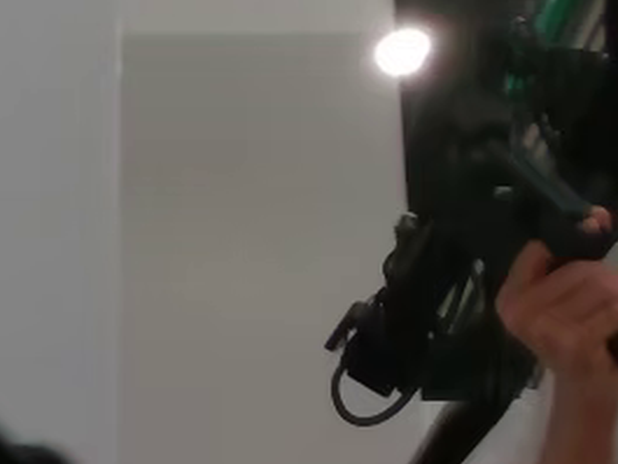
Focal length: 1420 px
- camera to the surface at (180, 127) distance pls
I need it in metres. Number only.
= 1.937
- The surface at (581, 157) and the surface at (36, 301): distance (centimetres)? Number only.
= 57.5
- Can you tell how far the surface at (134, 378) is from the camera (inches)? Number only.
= 69.7
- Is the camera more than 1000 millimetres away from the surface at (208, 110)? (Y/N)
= Y
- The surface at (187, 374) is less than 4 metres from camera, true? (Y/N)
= Y
